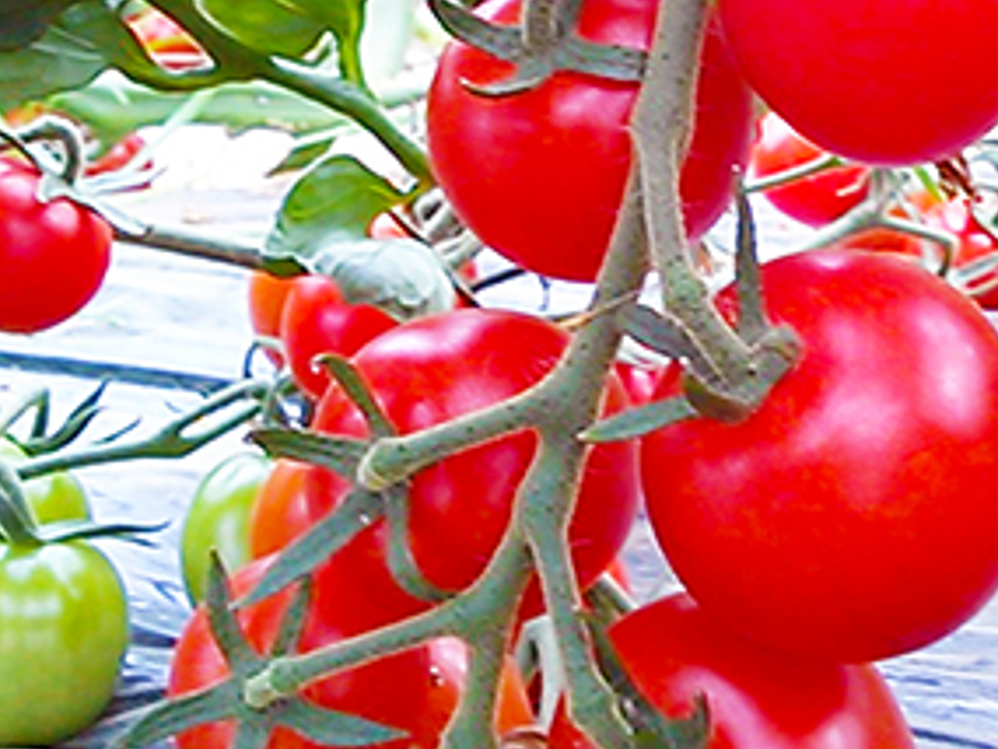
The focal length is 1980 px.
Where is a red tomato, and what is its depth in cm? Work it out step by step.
Location: (856, 470)
Edges: (754, 638), (957, 292)
Size in the image = √((957 - 754)² + (638 - 292)²) = 401 px
Physical size ≈ 4.1 cm
Distance = focal length · physical size / size in the image = 1980 · 4.1 / 401 = 20.2 cm
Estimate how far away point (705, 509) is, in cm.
20.1
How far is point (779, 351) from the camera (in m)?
0.199
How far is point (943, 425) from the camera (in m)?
0.202
